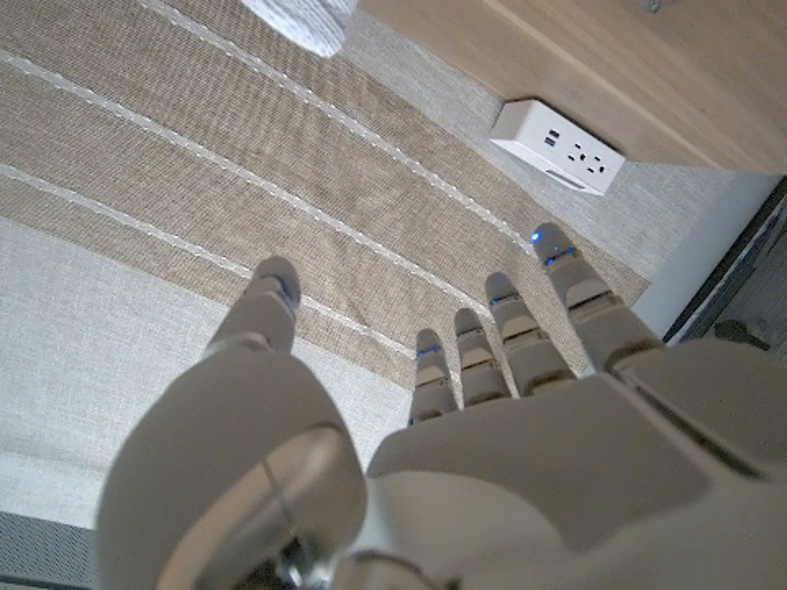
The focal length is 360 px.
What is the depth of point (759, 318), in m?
1.011
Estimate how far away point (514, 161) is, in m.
0.461
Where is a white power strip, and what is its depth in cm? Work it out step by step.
Position in the image: (556, 146)
Edge pixels: (501, 112), (613, 179)
Size in pixels = sqrt((613 - 501)^2 + (179 - 112)^2) = 131 px
Actual size: about 14.8 cm
Depth = focal length * actual size / size in pixels = 360 * 14.8 / 131 = 40.7 cm
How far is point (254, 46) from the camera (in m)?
0.388
